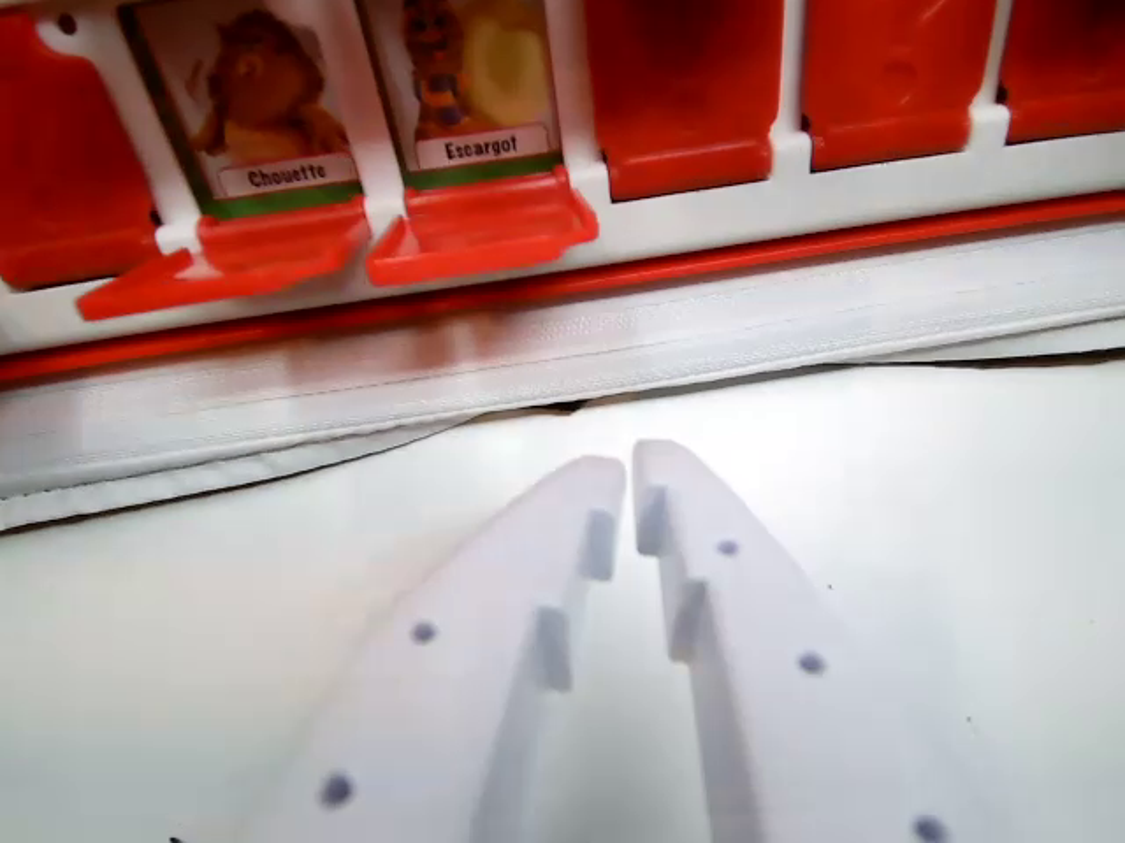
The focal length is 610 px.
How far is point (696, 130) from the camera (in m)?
0.094
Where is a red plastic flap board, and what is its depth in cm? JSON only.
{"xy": [686, 74], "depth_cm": 9.0}
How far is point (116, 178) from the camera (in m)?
0.091
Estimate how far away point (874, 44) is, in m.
0.091
